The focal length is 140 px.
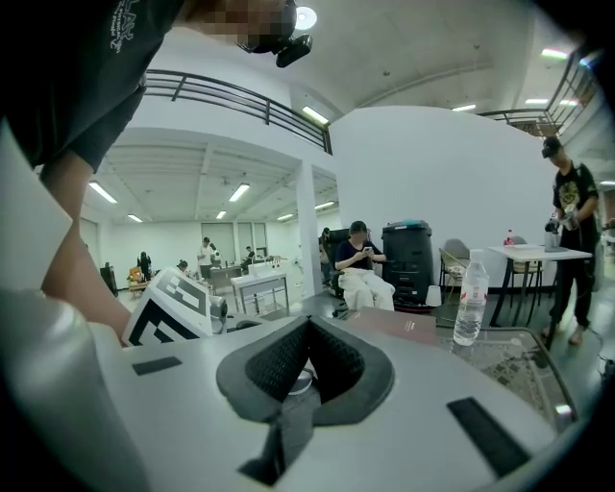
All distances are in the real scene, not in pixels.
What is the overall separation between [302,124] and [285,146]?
3.714 ft

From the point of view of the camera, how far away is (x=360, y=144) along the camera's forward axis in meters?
2.411

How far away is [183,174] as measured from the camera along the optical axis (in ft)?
7.302

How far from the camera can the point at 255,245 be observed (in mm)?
4959

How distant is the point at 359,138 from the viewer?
7.880ft

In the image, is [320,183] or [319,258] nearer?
[319,258]

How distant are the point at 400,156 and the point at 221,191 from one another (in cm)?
408.2

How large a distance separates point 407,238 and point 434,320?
139.2cm

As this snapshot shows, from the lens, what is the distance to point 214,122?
1333 millimetres

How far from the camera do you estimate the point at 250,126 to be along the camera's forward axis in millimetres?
1651

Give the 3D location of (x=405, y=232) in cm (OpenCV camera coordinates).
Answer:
(108.0, -14.0, 144.9)

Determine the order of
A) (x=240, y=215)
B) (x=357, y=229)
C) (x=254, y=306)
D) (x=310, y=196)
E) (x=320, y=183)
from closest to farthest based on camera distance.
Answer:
(x=357, y=229)
(x=254, y=306)
(x=310, y=196)
(x=320, y=183)
(x=240, y=215)

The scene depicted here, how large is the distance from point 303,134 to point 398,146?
6.343 ft

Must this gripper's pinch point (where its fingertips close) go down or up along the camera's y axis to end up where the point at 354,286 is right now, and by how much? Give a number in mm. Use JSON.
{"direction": "down", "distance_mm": 293}

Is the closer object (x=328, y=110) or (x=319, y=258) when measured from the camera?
(x=319, y=258)

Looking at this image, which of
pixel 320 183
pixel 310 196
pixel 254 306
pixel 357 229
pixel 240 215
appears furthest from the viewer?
pixel 240 215

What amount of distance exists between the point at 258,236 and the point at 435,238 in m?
4.936

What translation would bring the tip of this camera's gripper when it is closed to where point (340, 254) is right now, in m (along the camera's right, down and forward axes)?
(0.352, 0.051, 1.460)

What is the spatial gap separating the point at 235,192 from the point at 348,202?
252.1 centimetres

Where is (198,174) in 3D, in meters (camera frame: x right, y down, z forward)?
(-2.265, -1.440, 2.398)

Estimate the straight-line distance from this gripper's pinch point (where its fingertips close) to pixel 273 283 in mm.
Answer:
1973

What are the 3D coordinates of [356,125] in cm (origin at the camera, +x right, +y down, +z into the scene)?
(95.6, -243.0, 240.7)

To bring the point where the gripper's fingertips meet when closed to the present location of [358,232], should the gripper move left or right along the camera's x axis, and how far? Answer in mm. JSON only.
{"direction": "right", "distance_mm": 521}

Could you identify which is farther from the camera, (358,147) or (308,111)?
(308,111)

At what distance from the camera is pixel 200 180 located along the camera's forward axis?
7.736 feet

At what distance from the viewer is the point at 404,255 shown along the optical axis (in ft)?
4.864

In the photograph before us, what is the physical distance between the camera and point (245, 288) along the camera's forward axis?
1.686 m
